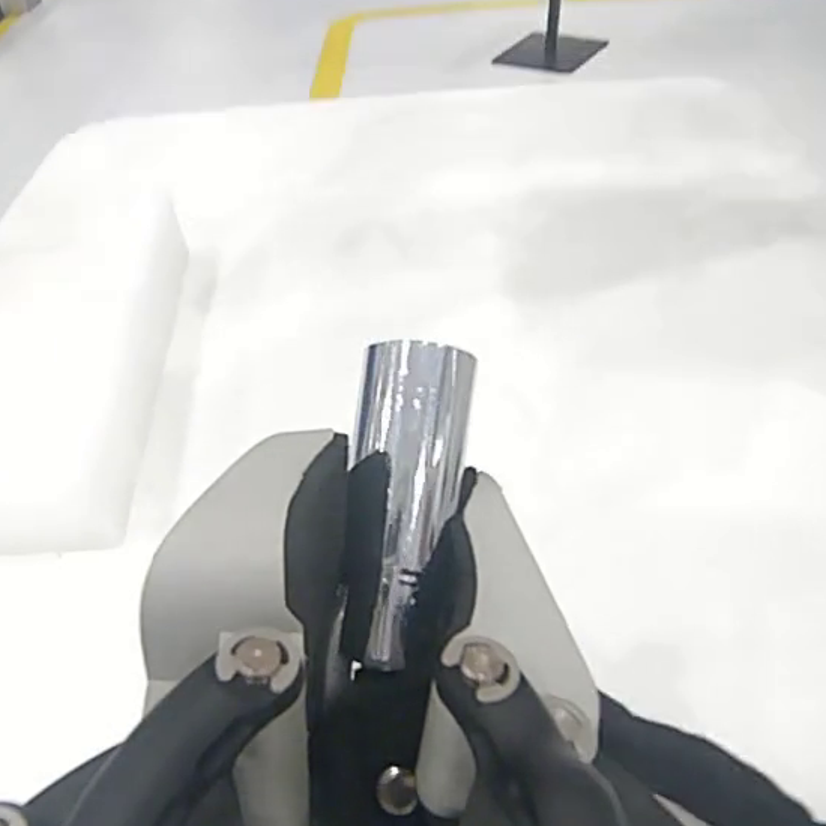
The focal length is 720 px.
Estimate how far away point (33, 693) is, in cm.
29.0
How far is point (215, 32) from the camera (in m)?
2.765
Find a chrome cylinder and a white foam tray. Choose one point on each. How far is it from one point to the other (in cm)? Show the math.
Chrome cylinder: pixel (406, 487), depth ≈ 11.0 cm
White foam tray: pixel (6, 413), depth ≈ 38.3 cm
Gap in the image plane ≈ 18.9 cm
Depth gap = 38.3 - 11.0 = 27.3 cm
Total distance = sqrt(gap in the image plane^2 + depth gap^2) = sqrt(18.9^2 + 27.3^2) = 33.2 cm
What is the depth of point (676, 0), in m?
2.483
